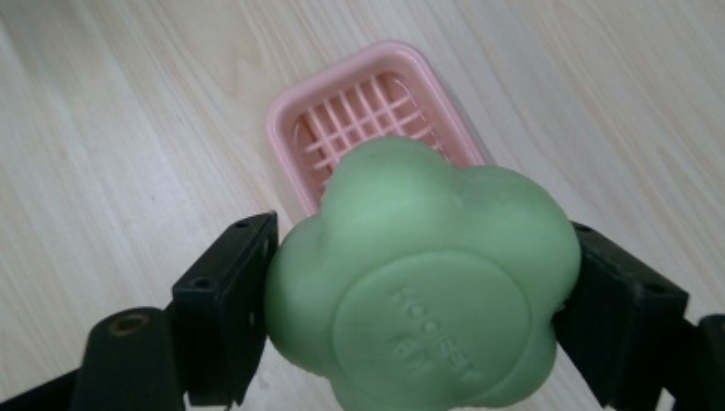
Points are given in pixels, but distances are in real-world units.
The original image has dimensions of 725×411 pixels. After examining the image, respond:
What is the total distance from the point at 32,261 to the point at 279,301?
21.4 cm

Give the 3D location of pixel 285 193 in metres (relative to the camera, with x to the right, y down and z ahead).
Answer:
(-0.042, -0.006, 0.217)

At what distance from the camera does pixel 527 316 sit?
0.244 feet

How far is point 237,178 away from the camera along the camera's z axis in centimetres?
21.9

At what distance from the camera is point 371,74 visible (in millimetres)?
195

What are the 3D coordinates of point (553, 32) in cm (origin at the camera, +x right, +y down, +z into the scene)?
(10.8, -9.8, 22.4)

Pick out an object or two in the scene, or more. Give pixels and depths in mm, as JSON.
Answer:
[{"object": "pink slotted soap dish", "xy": [368, 114], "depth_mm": 204}, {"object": "green flower-shaped soap", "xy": [423, 287], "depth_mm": 70}]

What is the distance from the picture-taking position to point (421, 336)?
0.242 ft

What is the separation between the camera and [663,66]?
22.1 centimetres

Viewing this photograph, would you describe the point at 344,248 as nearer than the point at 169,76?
Yes

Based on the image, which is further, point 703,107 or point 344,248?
point 703,107

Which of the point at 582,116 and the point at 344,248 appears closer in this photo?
the point at 344,248

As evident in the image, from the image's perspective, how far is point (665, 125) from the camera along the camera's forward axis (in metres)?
0.217

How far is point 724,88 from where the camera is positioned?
0.219 m

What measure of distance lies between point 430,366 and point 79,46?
0.265m

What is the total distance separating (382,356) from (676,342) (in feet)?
0.166

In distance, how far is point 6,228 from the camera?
0.219 meters

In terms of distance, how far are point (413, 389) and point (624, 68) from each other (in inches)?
8.97
